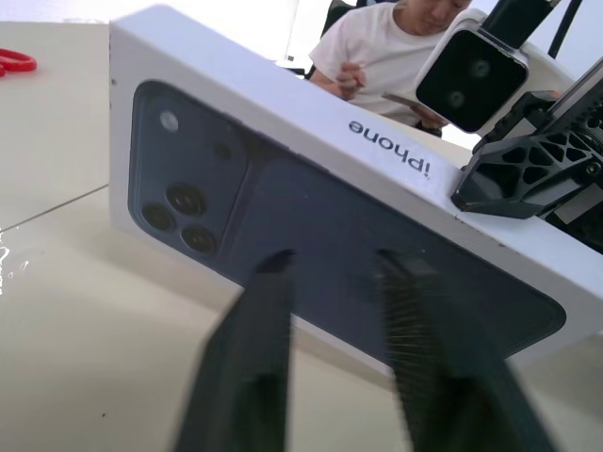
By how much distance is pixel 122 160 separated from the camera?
0.470 ft

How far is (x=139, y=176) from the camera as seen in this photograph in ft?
0.473

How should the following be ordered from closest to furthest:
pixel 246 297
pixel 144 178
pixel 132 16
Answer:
pixel 246 297 → pixel 132 16 → pixel 144 178

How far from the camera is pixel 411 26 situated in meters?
0.935

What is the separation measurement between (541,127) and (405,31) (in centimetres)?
93.1

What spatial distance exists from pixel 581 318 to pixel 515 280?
0.032m

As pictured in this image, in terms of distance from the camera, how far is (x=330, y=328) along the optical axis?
15.4cm

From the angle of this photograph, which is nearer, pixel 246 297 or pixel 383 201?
pixel 246 297

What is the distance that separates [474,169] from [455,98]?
0.088 m

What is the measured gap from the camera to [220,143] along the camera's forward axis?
12.1 centimetres

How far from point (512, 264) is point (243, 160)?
0.093 metres

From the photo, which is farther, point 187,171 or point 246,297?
point 187,171

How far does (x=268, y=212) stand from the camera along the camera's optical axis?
13.5cm

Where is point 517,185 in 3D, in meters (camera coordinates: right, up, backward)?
(0.068, 0.014, -0.117)

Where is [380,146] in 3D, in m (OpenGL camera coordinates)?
(0.025, 0.026, -0.117)

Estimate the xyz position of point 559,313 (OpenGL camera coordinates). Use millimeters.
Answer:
(84, -28, -120)

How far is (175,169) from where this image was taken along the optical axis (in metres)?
0.136

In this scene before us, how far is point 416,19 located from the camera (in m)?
0.924

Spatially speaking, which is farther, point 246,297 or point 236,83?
point 236,83

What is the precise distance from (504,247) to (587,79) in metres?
0.090

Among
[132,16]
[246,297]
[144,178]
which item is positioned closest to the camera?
[246,297]

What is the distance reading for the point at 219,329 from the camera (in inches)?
2.77

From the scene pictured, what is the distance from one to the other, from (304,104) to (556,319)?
0.108 m
